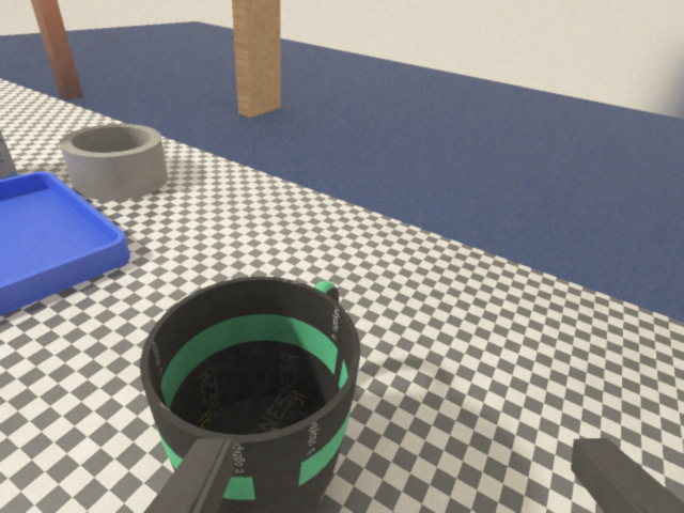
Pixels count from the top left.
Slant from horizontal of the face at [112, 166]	90 deg
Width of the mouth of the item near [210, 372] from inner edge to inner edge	3.2 inches
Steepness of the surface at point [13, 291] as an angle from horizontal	90 deg
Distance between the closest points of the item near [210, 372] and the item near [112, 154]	11.2 inches
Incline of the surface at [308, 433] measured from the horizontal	90 deg
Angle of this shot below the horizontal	36 deg
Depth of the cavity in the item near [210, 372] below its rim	3.4 inches
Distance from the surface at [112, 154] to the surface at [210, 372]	11.7 inches
